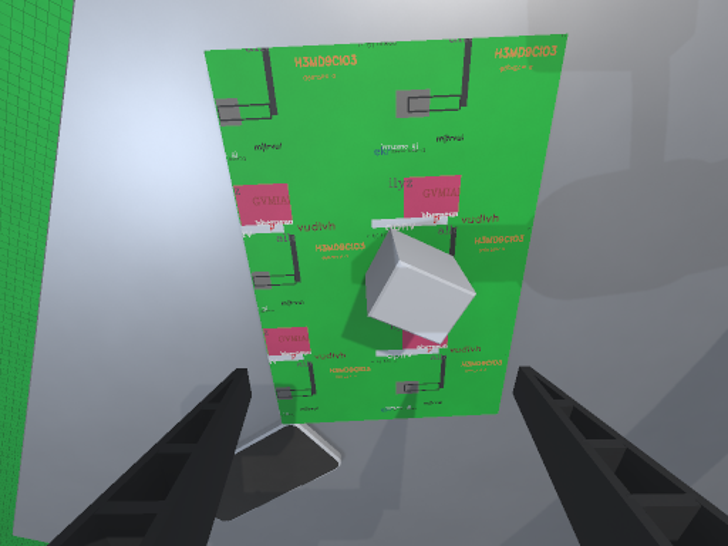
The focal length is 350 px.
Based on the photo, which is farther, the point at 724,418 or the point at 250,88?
the point at 724,418

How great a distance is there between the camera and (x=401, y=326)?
0.170 metres

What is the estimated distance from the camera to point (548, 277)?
0.738 ft

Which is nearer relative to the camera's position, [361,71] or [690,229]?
[361,71]

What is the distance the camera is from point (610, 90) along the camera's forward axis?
17.7 centimetres

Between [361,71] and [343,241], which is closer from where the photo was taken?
[361,71]

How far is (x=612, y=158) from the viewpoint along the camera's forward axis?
0.631 ft

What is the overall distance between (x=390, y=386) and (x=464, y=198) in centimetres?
14.0

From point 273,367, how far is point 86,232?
0.139 meters

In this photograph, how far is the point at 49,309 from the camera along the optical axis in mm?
227

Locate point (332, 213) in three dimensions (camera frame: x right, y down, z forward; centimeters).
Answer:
(-1.8, -3.3, 19.2)

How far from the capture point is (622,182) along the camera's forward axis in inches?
7.81

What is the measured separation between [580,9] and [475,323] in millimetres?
171

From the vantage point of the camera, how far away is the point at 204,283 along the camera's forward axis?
0.221 meters

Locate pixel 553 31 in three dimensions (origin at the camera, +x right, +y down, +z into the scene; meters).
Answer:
(0.090, -0.115, 0.165)

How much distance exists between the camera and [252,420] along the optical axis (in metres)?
0.276

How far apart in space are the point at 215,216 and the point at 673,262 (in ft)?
0.937
